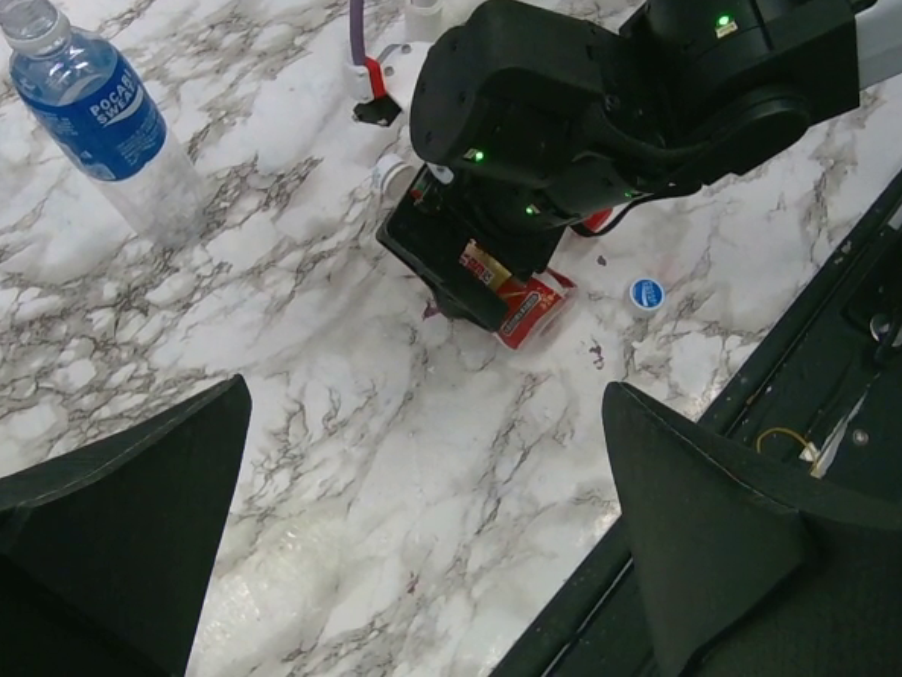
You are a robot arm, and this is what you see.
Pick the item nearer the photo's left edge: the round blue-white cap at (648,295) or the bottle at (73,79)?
The bottle
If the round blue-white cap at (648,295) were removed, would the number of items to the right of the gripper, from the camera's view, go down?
Yes
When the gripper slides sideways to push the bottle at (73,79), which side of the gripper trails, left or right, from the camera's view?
Right
